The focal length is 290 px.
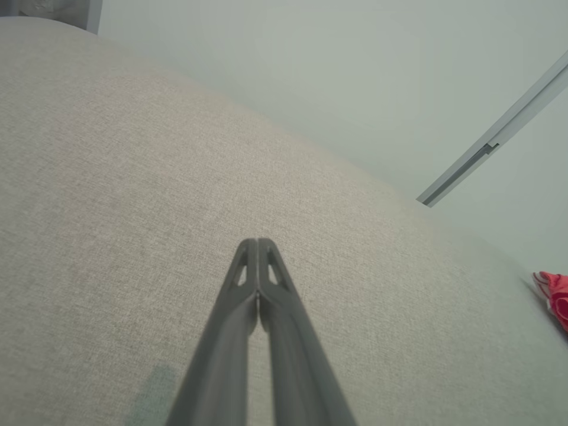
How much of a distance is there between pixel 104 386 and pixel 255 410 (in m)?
0.08

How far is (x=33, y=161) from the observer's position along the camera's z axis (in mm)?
179

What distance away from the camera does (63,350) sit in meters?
0.12

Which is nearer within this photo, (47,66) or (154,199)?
(154,199)

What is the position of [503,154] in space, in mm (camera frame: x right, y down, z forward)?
(584, -157, 809)

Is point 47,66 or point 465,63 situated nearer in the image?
point 47,66

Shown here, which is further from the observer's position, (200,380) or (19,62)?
(19,62)

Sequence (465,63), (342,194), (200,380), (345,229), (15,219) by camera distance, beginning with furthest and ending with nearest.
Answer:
(465,63) > (342,194) > (345,229) > (15,219) > (200,380)

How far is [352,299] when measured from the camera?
0.24 meters

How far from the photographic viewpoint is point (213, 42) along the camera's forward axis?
65.4 cm

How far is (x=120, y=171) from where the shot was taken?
209 millimetres

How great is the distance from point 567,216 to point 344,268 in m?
1.05

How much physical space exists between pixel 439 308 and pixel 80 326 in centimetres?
30.7

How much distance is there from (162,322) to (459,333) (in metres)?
0.28

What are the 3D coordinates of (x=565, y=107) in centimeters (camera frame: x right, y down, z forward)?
(68.4, -25.6, 73.1)

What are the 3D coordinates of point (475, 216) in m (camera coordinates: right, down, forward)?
(0.594, 0.011, 0.933)

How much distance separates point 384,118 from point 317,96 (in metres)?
0.18

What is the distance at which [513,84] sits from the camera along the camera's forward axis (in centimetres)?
70.5

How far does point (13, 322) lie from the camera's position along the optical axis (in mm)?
120

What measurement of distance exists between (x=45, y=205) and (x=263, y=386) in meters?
0.17

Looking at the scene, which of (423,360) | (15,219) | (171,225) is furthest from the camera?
(423,360)

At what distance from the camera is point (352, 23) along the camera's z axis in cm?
63.6

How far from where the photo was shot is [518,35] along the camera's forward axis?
2.116 feet
